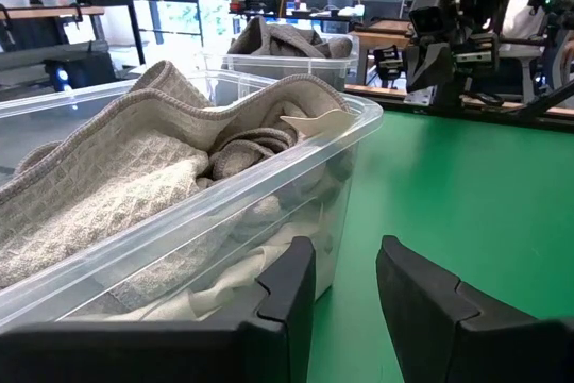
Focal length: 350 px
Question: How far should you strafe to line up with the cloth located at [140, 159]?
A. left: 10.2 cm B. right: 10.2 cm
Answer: A.

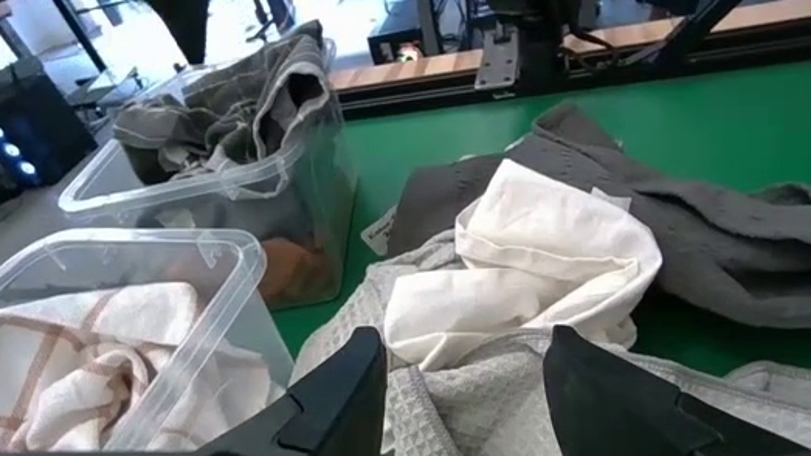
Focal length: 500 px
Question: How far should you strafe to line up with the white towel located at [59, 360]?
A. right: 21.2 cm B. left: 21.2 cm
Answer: B.

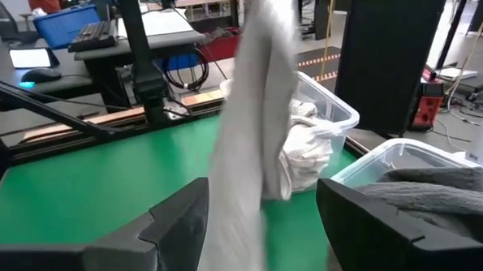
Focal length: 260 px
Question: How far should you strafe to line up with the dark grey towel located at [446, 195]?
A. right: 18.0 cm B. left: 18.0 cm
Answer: A.

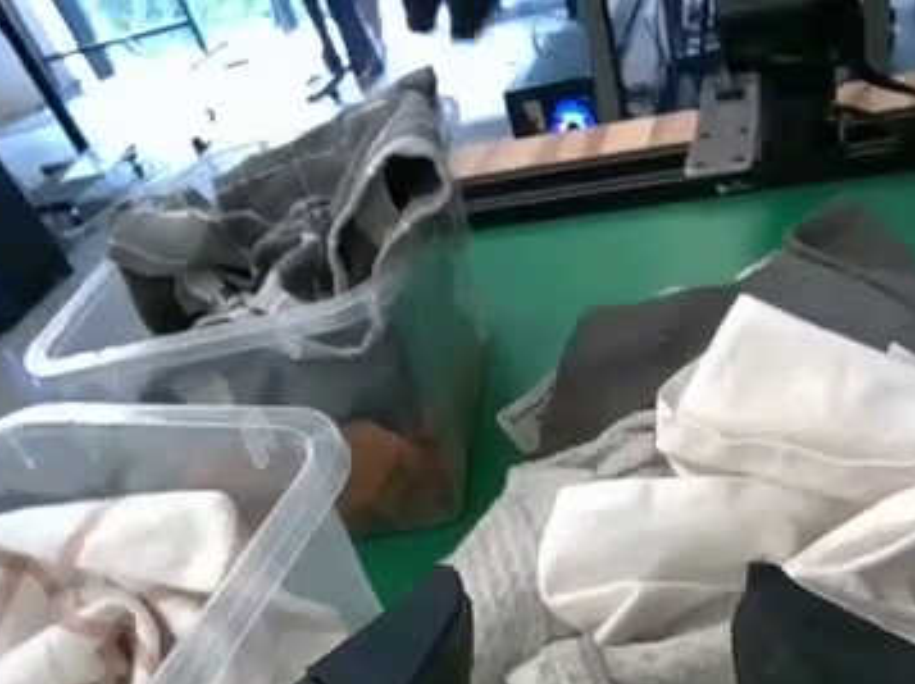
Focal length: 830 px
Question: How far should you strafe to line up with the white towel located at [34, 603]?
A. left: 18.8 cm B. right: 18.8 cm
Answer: A.

